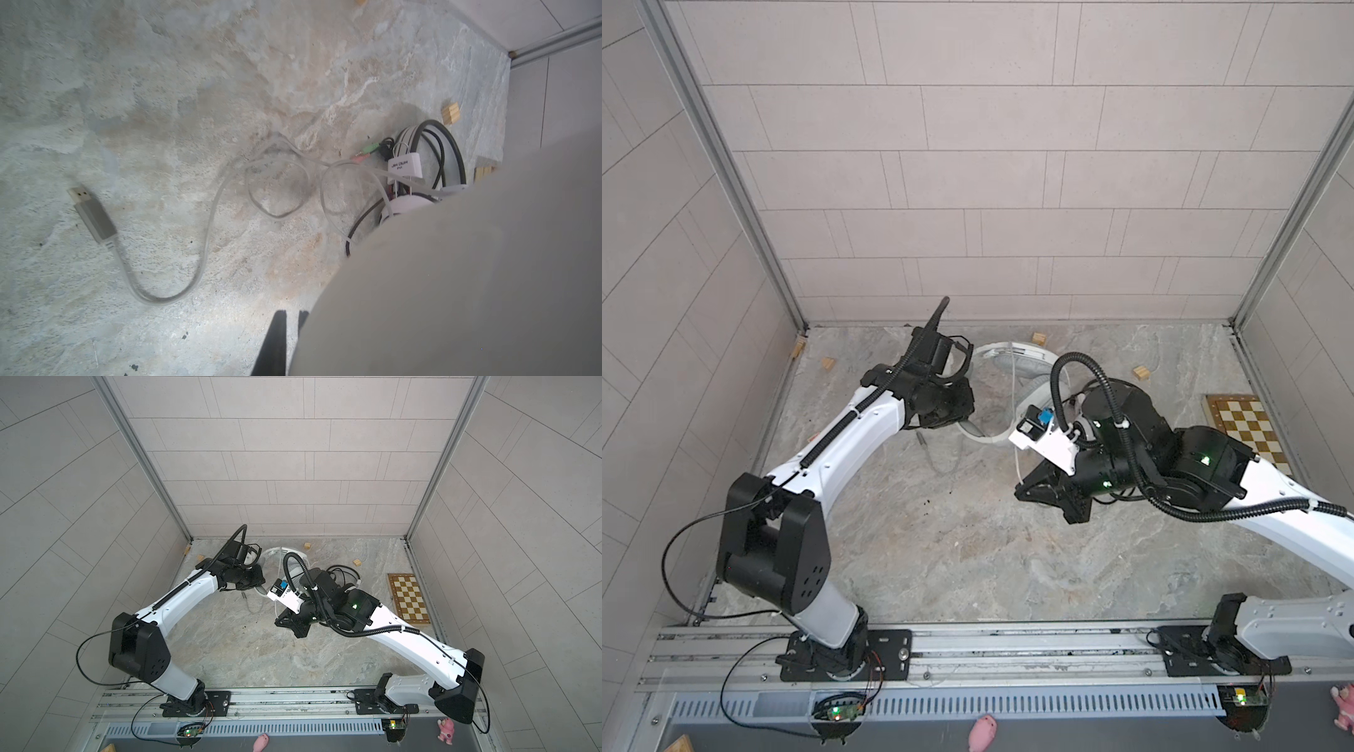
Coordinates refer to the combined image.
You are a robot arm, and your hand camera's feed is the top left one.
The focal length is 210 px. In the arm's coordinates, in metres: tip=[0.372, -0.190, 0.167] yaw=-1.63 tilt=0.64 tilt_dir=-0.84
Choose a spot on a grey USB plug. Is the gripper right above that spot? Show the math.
Grey USB plug: at (93, 215)
Spot straight below the gripper: (221, 245)
Error right in the image ≈ -0.107 m
Error up in the image ≈ 0.037 m
Image right, in the arm's axes = (cos(yaw), sin(yaw)) = (cos(-1.63), sin(-1.63)) = (-0.059, -0.998)
Image up, in the arm's axes = (-sin(yaw), cos(yaw)) = (0.998, -0.059)
Move = error right · image right + error up · image up = -0.107 · (-0.059, -0.998) + 0.037 · (0.998, -0.059) = (0.043, 0.105) m
Target = tip + move = (0.372, -0.190) + (0.043, 0.105) = (0.415, -0.085) m
Length of the move = √(0.043² + 0.105²) = 0.113 m
Lined up (within 0.02 m)? 0.113 ≥ 0.02, so no
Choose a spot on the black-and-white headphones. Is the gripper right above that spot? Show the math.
Black-and-white headphones: at (405, 164)
Spot straight below the gripper: (221, 245)
Error right in the image ≈ 0.240 m
Error up in the image ≈ 0.092 m
Image right, in the arm's axes = (cos(yaw), sin(yaw)) = (cos(-1.63), sin(-1.63)) = (-0.059, -0.998)
Image up, in the arm's axes = (-sin(yaw), cos(yaw)) = (0.998, -0.059)
Move = error right · image right + error up · image up = 0.240 · (-0.059, -0.998) + 0.092 · (0.998, -0.059) = (0.078, -0.245) m
Target = tip + move = (0.372, -0.190) + (0.078, -0.245) = (0.450, -0.435) m
Length of the move = √(0.078² + (-0.245)²) = 0.257 m
Lined up (within 0.02 m)? 0.257 ≥ 0.02, so no
